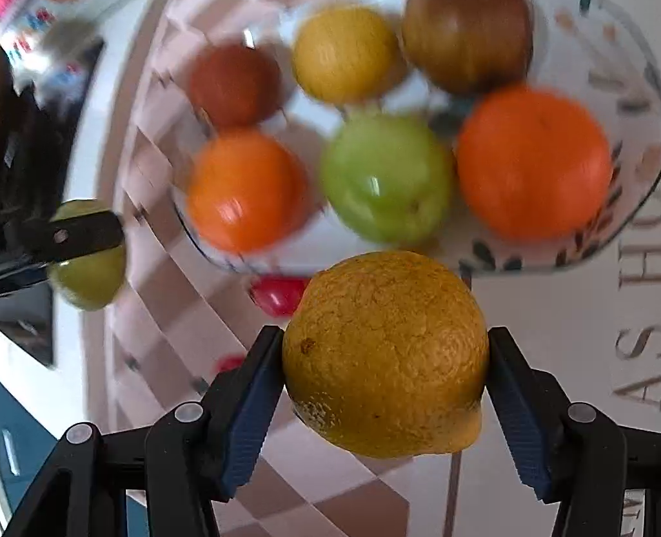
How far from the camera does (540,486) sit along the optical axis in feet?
0.20

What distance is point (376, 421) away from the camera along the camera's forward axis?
8.8cm

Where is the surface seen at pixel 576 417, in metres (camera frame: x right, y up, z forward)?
(0.049, -0.032, 0.066)

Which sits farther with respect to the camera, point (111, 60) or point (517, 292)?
point (111, 60)

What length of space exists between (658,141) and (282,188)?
0.17 metres

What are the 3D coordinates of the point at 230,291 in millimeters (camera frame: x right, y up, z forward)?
(-62, -15, 242)

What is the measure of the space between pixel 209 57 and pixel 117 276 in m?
0.13

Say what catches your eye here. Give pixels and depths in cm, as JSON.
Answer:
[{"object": "plate", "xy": [640, 97], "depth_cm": 12.4}, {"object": "reddish-brown fruit", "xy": [235, 84], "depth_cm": 19.1}, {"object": "dark apple", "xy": [466, 29], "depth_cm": 12.7}, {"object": "small red fruit", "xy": [275, 295], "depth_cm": 19.6}, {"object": "yellow citrus", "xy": [384, 353], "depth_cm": 8.6}]

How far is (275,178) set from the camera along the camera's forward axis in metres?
0.17

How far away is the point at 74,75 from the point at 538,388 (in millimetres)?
596

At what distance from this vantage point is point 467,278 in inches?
6.90

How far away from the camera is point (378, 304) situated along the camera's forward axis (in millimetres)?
91

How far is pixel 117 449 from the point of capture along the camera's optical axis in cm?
7.1

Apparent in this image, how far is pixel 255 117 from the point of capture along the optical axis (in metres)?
0.21

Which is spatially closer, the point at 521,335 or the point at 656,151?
the point at 656,151

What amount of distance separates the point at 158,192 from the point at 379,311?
9.95 inches

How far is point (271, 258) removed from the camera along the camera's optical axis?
0.20 metres

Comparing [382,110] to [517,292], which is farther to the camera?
[382,110]
